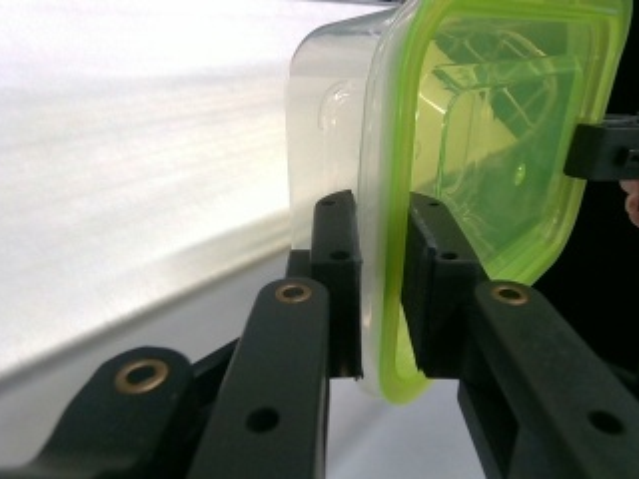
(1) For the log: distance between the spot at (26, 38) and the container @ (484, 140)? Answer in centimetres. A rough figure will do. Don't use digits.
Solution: Twenty-eight centimetres
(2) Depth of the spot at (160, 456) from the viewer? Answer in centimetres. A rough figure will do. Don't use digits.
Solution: Five centimetres
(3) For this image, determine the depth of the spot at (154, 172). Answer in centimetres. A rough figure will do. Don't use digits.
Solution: Thirty-seven centimetres
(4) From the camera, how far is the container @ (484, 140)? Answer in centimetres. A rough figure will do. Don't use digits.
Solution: Eighteen centimetres
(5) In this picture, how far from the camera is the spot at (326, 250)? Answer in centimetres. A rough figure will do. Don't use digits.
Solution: Eight centimetres
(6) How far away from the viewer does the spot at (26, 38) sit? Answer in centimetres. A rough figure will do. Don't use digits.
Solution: Twenty-eight centimetres
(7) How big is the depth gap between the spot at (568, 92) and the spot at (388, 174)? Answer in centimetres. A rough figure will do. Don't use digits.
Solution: Nine centimetres
